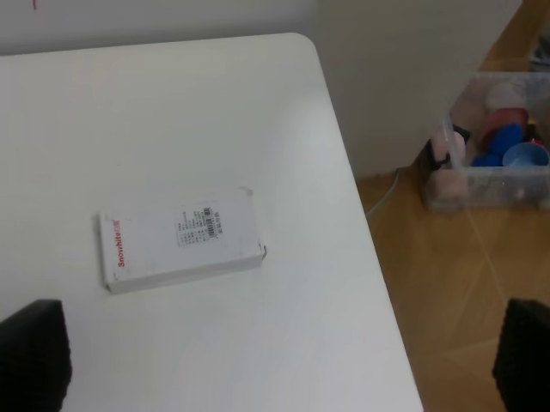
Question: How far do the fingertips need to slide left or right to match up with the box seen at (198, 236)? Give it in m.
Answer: left by 0.078

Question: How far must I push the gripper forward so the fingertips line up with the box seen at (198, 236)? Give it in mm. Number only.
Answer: 366

